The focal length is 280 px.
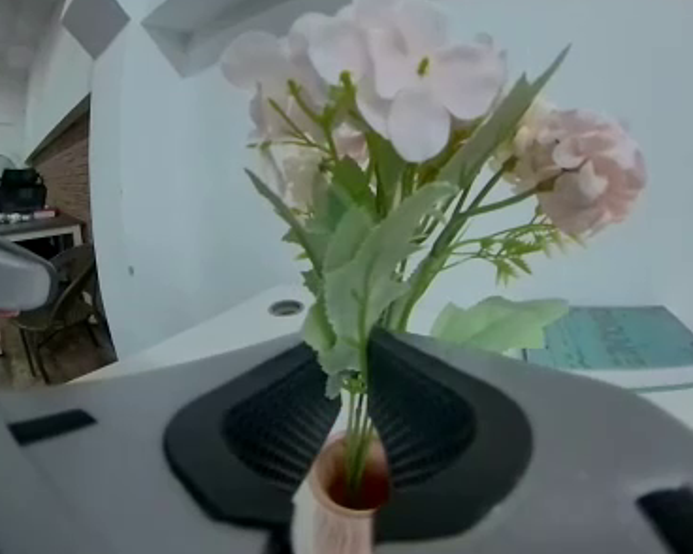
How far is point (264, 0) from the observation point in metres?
0.474

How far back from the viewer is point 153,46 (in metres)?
0.569

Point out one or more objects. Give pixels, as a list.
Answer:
- small peach vase [339,528]

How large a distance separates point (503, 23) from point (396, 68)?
18.36 inches

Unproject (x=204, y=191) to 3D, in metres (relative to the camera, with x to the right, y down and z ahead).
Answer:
(-0.417, -0.231, 0.751)

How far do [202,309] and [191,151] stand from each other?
51.3 centimetres

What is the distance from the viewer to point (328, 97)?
81 millimetres

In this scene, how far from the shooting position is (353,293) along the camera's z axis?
94 mm

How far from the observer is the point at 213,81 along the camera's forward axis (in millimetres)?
623

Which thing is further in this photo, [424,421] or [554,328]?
[554,328]

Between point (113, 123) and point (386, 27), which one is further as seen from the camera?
point (113, 123)

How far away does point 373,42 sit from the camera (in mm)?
70

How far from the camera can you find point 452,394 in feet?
0.222

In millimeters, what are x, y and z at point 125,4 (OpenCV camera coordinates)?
(-668, -721, 445)

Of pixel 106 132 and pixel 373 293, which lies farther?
pixel 106 132

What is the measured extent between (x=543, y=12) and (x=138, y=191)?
1036 mm

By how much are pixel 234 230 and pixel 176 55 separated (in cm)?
61.0

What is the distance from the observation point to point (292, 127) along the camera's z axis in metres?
0.093
